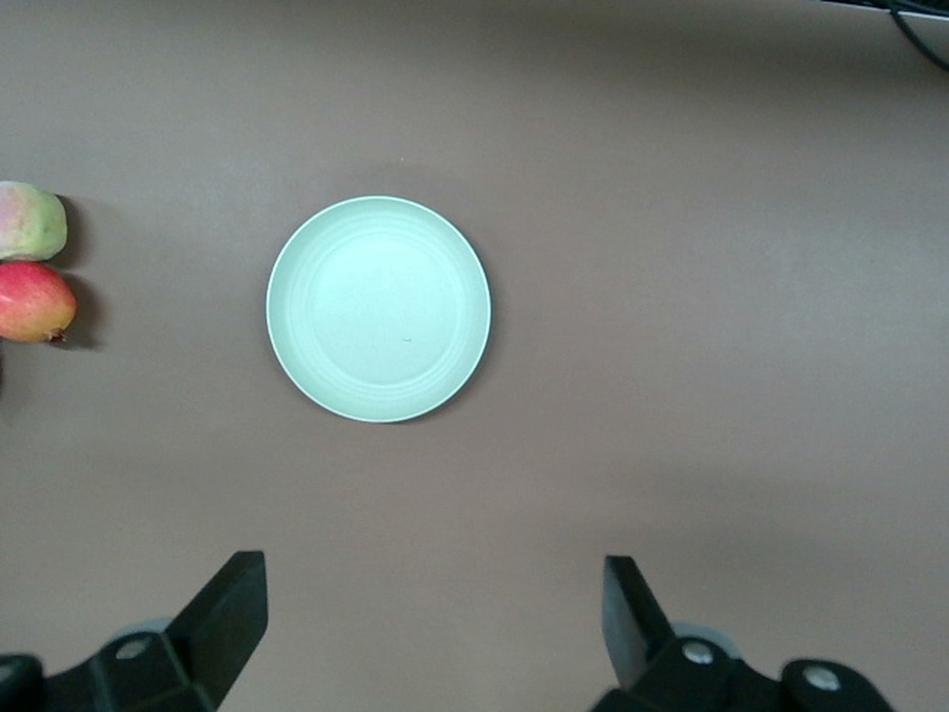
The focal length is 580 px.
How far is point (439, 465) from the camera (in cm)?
61.1
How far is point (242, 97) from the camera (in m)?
0.591
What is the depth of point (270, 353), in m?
0.609
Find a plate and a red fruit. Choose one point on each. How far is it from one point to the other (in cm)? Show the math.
Plate: at (377, 289), depth ≈ 59.4 cm
Red fruit: at (37, 303), depth ≈ 55.3 cm
Gap across the image ≈ 32.5 cm
Depth gap = 59.4 - 55.3 = 4.1 cm
Total distance = √(gap across the image² + depth gap²) = √(32.5² + 4.1²) = 32.8 cm
